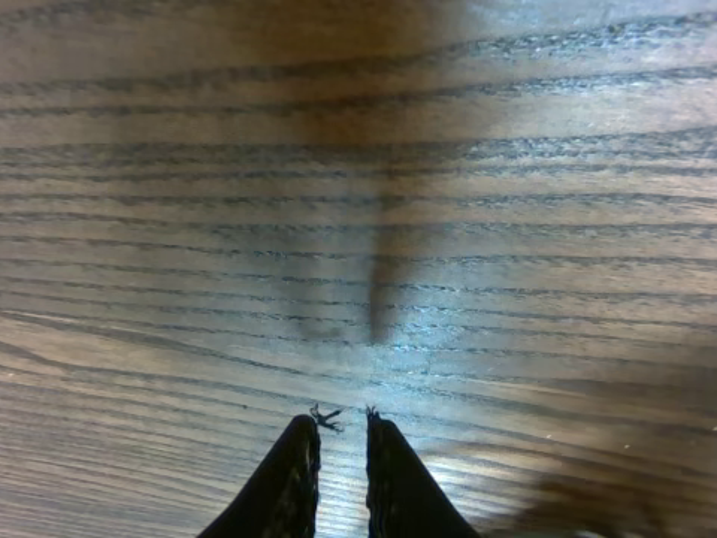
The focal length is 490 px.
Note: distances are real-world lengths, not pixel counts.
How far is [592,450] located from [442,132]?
0.089m

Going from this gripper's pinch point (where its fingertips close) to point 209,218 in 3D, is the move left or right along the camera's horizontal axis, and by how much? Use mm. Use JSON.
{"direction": "left", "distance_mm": 26}

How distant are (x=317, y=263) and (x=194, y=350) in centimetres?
3.9

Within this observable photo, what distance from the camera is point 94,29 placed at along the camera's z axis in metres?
0.077

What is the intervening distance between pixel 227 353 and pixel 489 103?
7.7cm

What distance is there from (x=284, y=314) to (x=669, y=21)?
0.084 metres

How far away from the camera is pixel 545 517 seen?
0.447ft

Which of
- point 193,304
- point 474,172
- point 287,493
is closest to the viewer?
point 287,493

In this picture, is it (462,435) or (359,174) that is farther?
(462,435)

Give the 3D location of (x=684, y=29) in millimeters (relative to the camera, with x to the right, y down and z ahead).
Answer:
(48, -35, 71)

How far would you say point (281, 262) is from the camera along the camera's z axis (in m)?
0.098

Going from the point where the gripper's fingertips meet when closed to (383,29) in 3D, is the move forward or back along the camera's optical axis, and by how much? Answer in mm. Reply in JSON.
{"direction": "back", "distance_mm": 21}

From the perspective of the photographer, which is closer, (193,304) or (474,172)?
(474,172)

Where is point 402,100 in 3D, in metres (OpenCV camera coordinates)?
(0.007, -0.028, 0.080)

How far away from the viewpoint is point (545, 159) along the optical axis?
8.3cm

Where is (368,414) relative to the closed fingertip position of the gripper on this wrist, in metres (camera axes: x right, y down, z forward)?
(0.005, 0.002, 0.024)

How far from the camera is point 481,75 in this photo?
7.7 centimetres

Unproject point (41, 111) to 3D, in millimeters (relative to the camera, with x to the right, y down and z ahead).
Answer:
(-57, -28, 85)

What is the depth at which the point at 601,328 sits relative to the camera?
101 millimetres

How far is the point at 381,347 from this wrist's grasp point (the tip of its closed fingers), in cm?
2.2

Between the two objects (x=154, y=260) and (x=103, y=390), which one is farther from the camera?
(x=103, y=390)

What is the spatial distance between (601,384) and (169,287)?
0.319ft

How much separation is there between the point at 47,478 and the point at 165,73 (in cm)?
13.3

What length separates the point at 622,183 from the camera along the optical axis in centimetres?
8.4

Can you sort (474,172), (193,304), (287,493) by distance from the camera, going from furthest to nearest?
(193,304)
(474,172)
(287,493)

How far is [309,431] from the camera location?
8.7 centimetres

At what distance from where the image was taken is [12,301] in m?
0.109
